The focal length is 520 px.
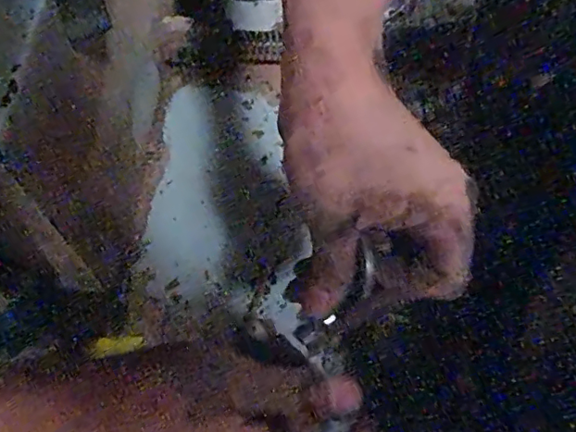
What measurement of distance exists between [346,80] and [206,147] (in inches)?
11.46

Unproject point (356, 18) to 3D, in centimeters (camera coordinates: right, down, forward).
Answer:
(2.6, -7.8, 22.4)

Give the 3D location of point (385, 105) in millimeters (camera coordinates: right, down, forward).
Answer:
(39, -45, 229)

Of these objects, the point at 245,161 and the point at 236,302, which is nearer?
the point at 236,302

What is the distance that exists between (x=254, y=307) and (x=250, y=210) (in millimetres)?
91

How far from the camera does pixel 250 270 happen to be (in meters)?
0.45

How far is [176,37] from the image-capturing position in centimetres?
49.0

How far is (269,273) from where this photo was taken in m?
0.45

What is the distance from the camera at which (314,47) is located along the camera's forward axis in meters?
0.22

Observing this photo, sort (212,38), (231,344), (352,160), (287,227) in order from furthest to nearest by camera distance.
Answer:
(212,38) → (287,227) → (231,344) → (352,160)

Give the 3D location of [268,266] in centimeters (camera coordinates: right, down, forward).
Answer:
(-1.7, 4.4, 44.9)

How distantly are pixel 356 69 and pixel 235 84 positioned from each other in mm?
313

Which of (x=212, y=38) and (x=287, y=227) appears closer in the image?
(x=287, y=227)

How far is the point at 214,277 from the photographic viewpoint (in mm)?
440

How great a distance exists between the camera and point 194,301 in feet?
1.41

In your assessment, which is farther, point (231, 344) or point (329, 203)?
point (231, 344)

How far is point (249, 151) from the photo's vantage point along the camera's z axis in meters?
0.50

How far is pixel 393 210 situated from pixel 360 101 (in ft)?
0.15

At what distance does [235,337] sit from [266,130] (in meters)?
0.20

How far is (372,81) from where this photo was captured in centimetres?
22.8

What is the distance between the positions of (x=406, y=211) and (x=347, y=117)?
0.151 feet

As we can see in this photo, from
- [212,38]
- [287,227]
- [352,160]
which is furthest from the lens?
[212,38]

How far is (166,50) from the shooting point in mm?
496
